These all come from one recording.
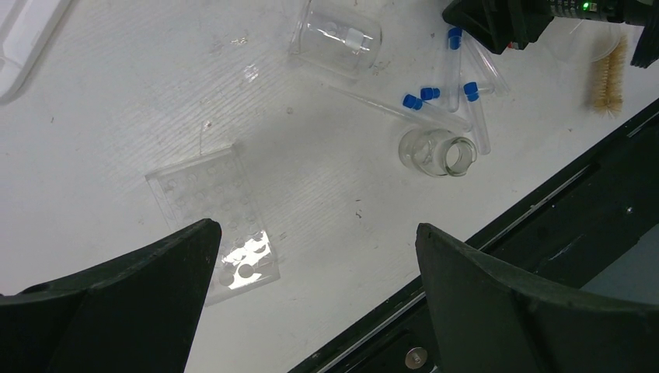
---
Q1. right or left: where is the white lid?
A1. Left

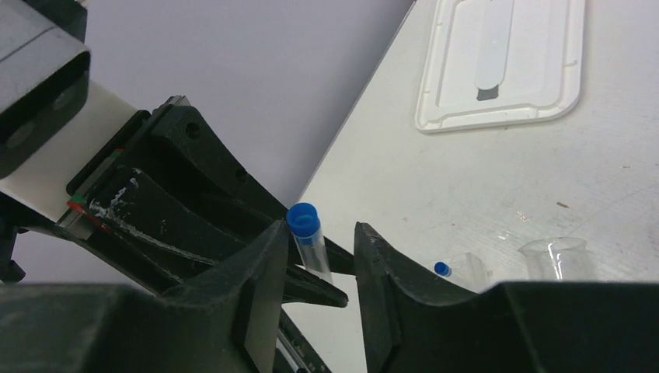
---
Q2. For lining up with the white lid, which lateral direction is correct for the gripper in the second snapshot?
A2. Right

